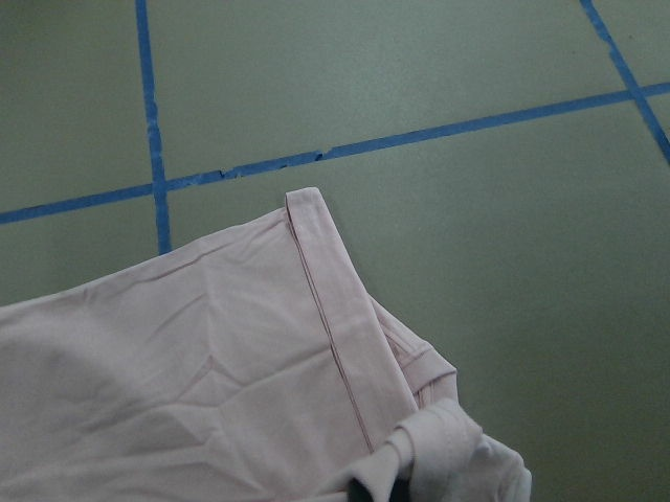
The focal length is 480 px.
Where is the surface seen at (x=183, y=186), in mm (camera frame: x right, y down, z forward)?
(-117, -48, 370)

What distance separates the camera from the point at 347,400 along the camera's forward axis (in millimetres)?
309

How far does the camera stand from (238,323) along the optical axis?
329 millimetres

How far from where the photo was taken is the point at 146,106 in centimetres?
40.0

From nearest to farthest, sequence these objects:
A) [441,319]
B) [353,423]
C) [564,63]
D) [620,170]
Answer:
[353,423]
[441,319]
[620,170]
[564,63]

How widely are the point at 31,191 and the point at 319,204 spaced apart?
0.222m

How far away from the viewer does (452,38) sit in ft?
1.384

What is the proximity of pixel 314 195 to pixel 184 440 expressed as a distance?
18.9 cm

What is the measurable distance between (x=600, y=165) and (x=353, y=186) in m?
0.190

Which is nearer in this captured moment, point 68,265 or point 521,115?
point 68,265

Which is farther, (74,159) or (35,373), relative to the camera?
(74,159)

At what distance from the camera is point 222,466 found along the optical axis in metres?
0.295

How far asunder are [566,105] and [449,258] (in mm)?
171

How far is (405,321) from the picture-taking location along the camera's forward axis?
1.074ft

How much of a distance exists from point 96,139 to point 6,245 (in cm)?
10.4

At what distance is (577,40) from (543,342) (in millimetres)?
272

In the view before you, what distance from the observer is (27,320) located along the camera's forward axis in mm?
331

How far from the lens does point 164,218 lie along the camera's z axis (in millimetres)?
360

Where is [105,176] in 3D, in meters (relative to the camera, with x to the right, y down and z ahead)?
(-0.179, -0.057, 0.375)

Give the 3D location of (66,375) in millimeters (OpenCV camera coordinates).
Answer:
(-177, 83, 316)

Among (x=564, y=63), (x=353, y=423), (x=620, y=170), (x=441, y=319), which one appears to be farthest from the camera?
(x=564, y=63)

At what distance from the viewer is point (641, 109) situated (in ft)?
1.281

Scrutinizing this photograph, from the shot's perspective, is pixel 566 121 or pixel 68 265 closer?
pixel 68 265
